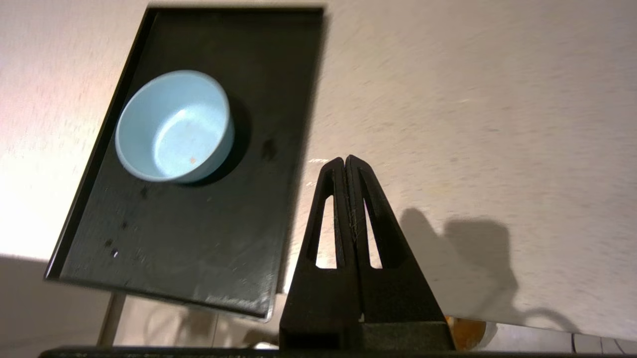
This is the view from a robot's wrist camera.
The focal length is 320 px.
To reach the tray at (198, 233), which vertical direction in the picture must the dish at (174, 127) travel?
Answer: down
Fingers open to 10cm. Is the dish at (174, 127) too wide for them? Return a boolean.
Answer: True
